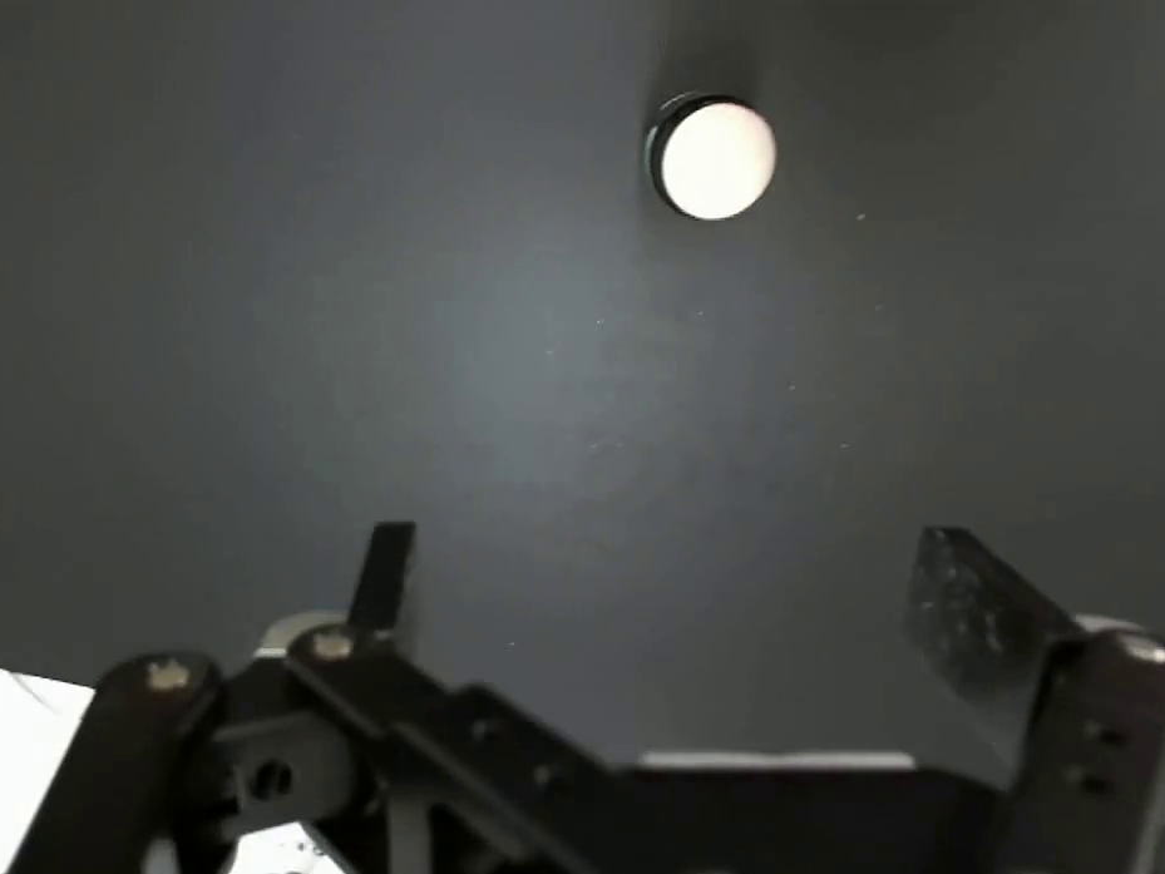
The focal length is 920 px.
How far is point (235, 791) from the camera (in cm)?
11.2
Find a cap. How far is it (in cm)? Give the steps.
Position in the image: (719, 162)
Opposite edges: (706, 219), (713, 95)
Size in pixels = sqrt((713 - 706)^2 + (219 - 95)^2) = 124 px
Physical size ≈ 5.9 cm
Distance = focal length * physical size / size in pixels = 920 * 5.9 / 124 = 43.8 cm
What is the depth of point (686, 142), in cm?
46.0
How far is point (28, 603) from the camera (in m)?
0.74
